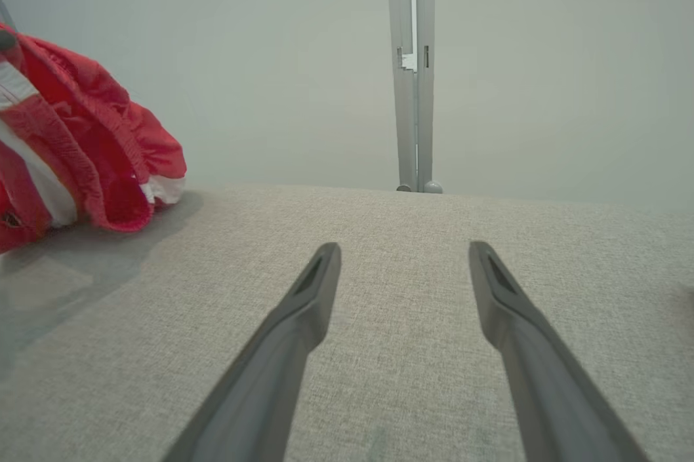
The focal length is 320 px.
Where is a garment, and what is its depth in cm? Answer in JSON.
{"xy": [71, 141], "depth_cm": 26.8}
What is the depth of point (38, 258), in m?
0.301
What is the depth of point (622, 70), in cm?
51.6
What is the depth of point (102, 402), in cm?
17.4
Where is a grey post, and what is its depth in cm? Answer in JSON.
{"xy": [407, 88], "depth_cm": 61.6}
